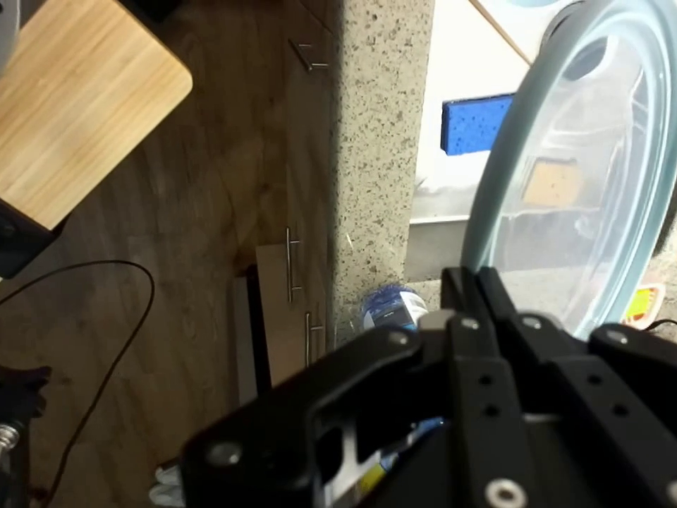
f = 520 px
- Estimate depth: the sink seen at (435, 248). In inches, please. Digits only.
= 28.5
- Depth estimate for pixel (163, 391), please. In inches, please. Digits only.
= 71.4
- From where this photo was taken, how far away is the blue sponge seen at (477, 124) (inches)? Digits only.
= 27.7
- From where this photo was taken, how far away is pixel (268, 204) (inches)? Digits only.
= 59.5
- What depth would a depth sensor at the camera report for pixel (440, 25) (inches)? Digits only.
= 24.6
- Of the two, pixel (664, 75) and pixel (55, 394), which one is farther back?
= pixel (55, 394)
